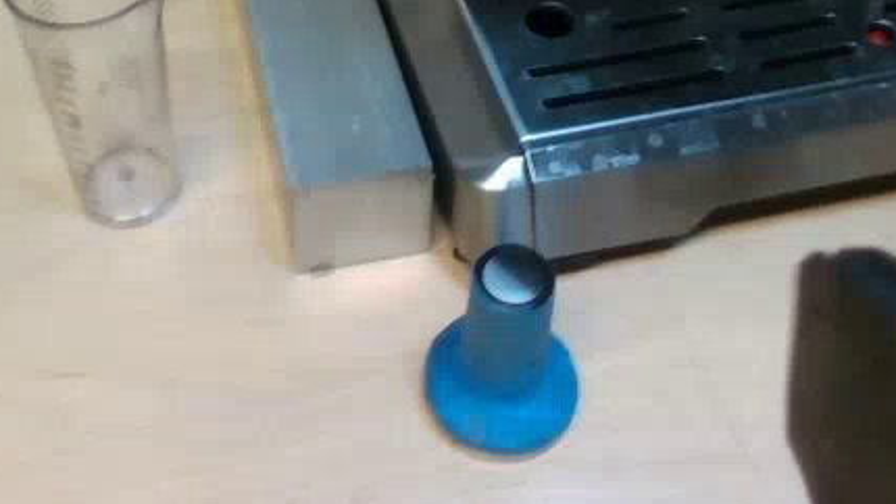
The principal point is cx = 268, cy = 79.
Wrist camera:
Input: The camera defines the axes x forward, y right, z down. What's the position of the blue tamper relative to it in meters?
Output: [0.381, 0.070, 0.082]
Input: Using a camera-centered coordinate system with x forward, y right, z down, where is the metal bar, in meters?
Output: [0.481, 0.018, -0.020]
